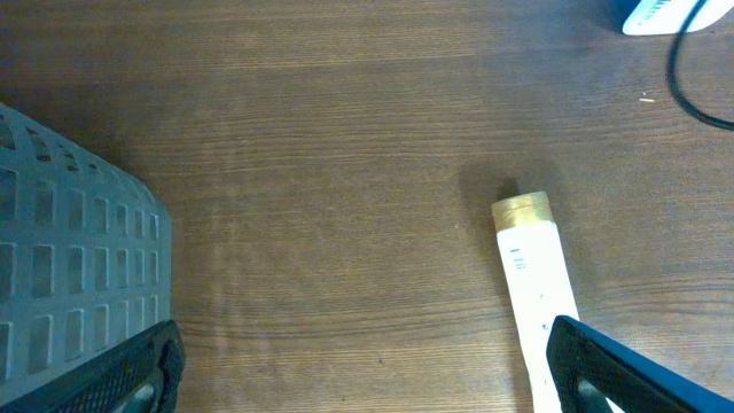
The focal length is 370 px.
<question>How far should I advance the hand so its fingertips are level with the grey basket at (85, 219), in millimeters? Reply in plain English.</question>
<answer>In the gripper's forward direction, the gap from the tips to the grey basket at (85, 219) measures 124 mm.</answer>
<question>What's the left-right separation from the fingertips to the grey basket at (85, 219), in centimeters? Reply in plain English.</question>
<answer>The lateral move that lines the hand up with the grey basket at (85, 219) is 16.9 cm left.</answer>
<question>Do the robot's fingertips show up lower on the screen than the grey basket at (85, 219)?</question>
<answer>Yes.</answer>
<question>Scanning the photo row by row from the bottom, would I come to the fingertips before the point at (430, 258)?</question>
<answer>Yes.</answer>
